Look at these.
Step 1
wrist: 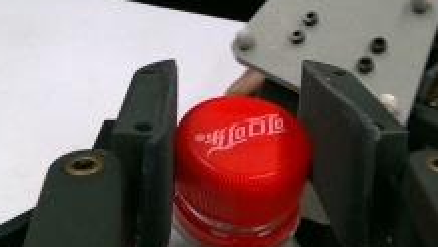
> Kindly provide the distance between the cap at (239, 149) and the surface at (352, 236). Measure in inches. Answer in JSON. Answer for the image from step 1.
{"value_in": 1.1}
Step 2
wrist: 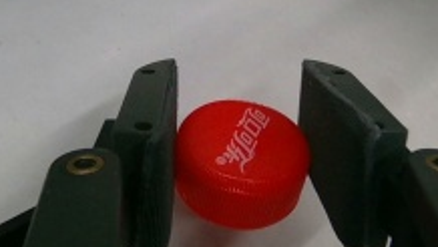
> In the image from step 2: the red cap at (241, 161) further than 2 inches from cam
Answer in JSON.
{"value": true}
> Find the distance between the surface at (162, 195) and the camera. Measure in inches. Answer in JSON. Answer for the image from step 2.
{"value_in": 3.2}
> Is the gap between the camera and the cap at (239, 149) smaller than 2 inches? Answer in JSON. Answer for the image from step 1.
{"value": false}
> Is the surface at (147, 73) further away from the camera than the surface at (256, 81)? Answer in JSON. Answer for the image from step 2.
{"value": false}
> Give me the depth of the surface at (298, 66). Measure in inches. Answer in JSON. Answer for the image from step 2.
{"value_in": 5.5}
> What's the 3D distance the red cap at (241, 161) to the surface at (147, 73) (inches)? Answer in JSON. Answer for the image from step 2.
{"value_in": 1.2}
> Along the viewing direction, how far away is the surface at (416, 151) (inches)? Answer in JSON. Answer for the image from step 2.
{"value_in": 3.0}
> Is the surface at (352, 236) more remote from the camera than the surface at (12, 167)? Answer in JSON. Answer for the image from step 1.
{"value": false}
